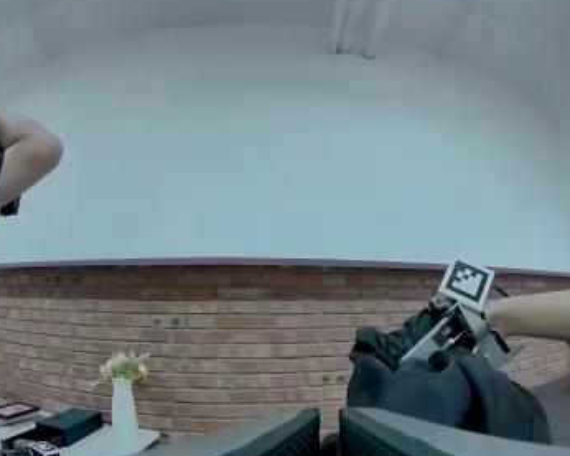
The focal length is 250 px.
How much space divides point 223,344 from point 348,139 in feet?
3.466

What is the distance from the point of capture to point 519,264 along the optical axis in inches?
36.53

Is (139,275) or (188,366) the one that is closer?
(188,366)

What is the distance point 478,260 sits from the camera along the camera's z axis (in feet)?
3.054

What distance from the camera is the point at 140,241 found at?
957 mm

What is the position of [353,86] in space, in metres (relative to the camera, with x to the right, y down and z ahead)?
(0.346, -0.794, 1.307)

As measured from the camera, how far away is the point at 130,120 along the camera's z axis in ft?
3.961

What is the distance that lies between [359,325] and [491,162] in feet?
3.998

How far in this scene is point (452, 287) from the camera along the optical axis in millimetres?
286

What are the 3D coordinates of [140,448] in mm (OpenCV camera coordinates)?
(-549, 723, 607)

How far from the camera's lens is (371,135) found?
3.833ft

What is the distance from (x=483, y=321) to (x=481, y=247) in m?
0.968

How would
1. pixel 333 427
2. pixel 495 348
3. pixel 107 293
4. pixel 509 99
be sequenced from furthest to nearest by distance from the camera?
pixel 509 99 > pixel 107 293 > pixel 333 427 > pixel 495 348

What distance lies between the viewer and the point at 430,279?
998mm

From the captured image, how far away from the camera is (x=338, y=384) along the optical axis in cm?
82.6

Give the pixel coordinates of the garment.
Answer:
[453,395]

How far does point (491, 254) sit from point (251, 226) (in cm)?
111.1

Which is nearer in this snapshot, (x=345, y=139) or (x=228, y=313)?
(x=228, y=313)
